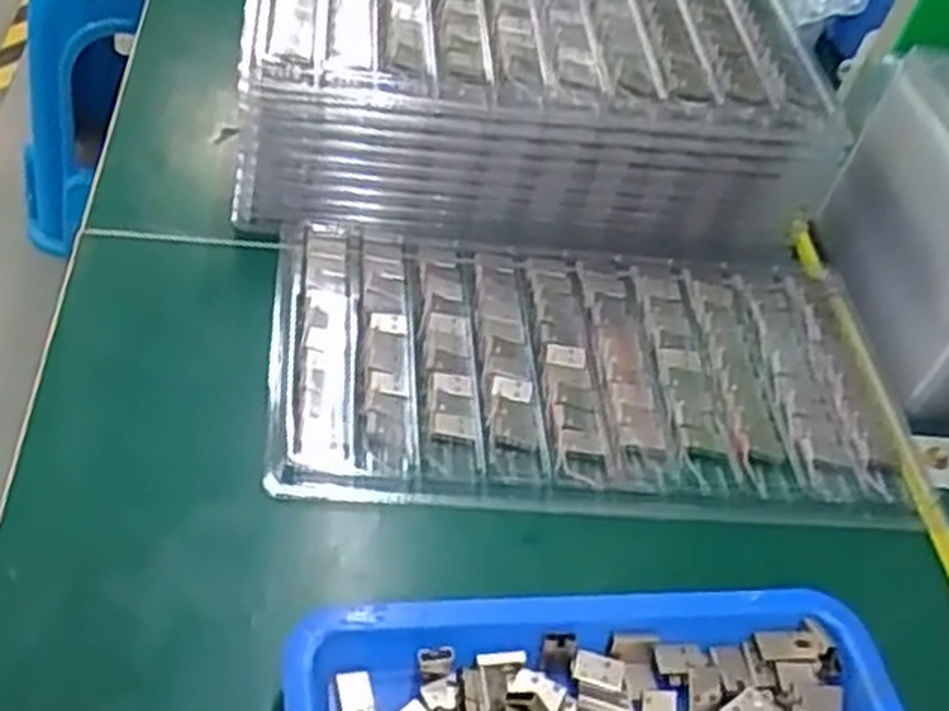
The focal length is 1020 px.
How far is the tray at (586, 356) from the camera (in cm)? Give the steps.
Edge pixels: (269, 384), (883, 412)
Actual size ~ 29.0 cm
Size in pixels = sqrt((883 - 269)**2 + (412 - 384)**2) = 615 px
Depth = focal length * actual size / size in pixels = 1020 * 29.0 / 615 = 48.1 cm
